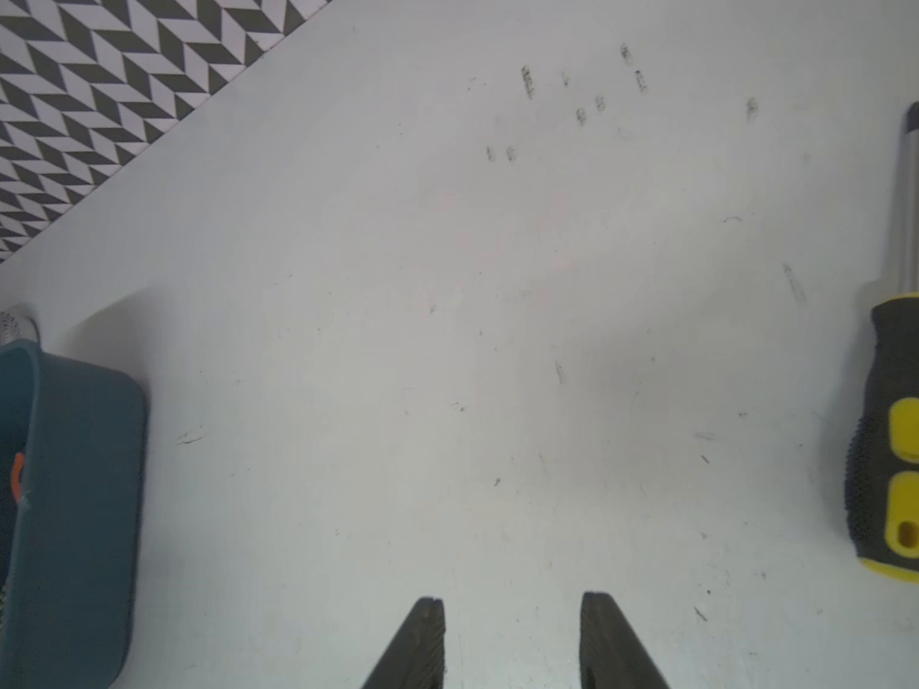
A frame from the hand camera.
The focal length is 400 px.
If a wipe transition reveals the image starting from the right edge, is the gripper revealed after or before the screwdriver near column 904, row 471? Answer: After
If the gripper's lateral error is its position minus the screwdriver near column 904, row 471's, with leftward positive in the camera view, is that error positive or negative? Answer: Positive
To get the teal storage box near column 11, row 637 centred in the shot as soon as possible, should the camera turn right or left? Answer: Left
